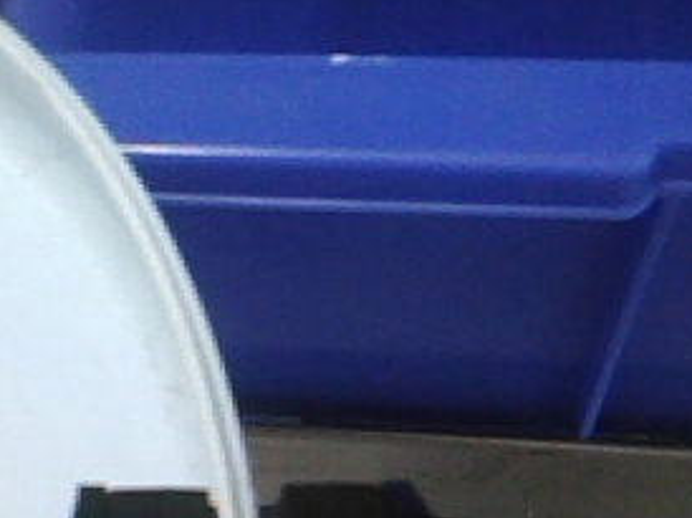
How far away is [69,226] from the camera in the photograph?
135 millimetres

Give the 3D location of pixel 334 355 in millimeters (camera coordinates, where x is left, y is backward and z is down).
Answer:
(3, -314, 24)

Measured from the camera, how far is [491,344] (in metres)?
0.31

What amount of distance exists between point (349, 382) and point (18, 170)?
202 mm

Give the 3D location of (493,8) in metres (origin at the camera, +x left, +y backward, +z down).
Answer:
(-0.053, -0.459, -0.091)

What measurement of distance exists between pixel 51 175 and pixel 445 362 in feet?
0.63

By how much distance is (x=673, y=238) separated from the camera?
0.828 ft

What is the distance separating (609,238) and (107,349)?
0.463ft

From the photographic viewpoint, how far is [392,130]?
21.4cm

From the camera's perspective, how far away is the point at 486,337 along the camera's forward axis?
301 millimetres

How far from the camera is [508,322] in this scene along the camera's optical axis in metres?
0.29

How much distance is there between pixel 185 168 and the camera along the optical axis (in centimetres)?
21.6

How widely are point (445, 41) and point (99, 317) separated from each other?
0.34 m

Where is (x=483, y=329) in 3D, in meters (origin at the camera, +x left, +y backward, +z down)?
(-0.032, -0.297, 0.017)

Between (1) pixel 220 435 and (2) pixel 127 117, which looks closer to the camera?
(1) pixel 220 435

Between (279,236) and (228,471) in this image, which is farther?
(279,236)

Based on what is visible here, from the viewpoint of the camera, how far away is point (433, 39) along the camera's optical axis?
453 millimetres

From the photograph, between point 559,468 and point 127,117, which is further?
point 559,468

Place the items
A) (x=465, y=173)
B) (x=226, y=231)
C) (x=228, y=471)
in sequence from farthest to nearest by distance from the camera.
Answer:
(x=226, y=231), (x=465, y=173), (x=228, y=471)

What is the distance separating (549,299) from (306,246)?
5.8cm

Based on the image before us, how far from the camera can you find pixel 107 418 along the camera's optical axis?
13.0 centimetres

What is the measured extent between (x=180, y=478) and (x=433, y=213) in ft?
0.40

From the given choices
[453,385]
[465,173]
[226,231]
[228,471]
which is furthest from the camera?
[453,385]
